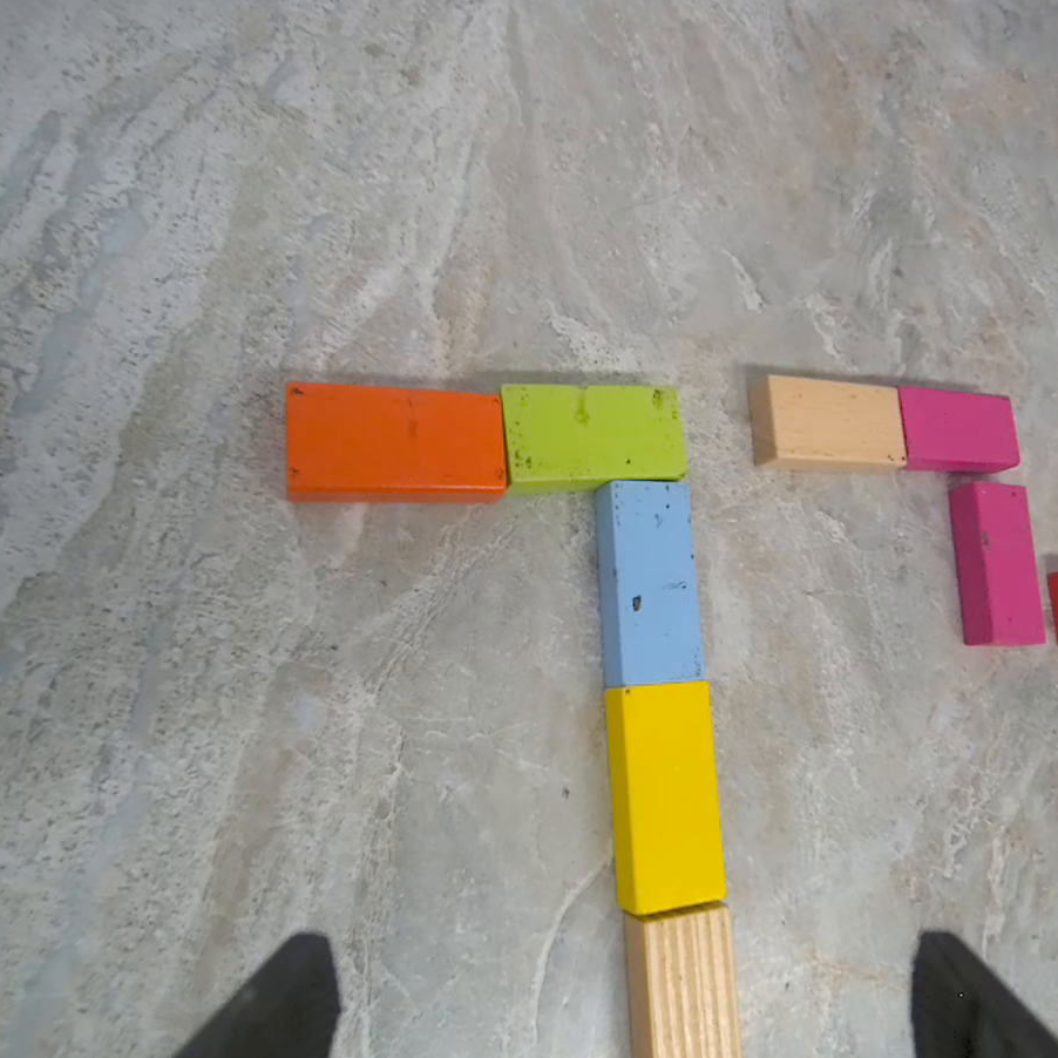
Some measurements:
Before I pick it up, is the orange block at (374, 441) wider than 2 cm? Yep.
